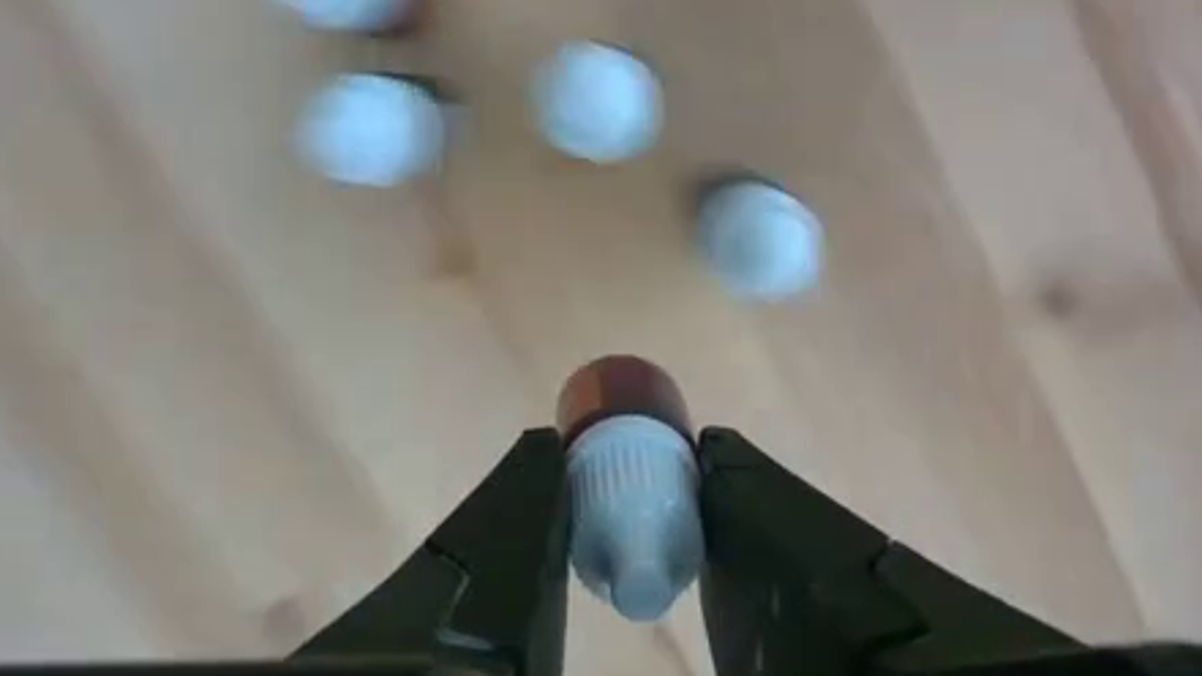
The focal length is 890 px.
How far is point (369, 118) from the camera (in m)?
0.13
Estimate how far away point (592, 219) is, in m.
0.18
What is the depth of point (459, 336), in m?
0.18
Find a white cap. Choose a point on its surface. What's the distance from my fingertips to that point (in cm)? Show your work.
Where the fingertips would meet: pixel (648, 484), depth ≈ 10.9 cm
White cap: pixel (595, 88), depth ≈ 12.9 cm
Ahead = object depth - fingertip depth = 12.9 - 10.9 = 2.0 cm
Right of the fingertips ≈ -0.6 cm
Down from the fingertips ≈ -5.4 cm
Straight-line distance = sqrt(ahead^2 + right^2 + down^2) = sqrt(2.0^2 + (-0.6)^2 + (-5.4)^2) = 5.8 cm
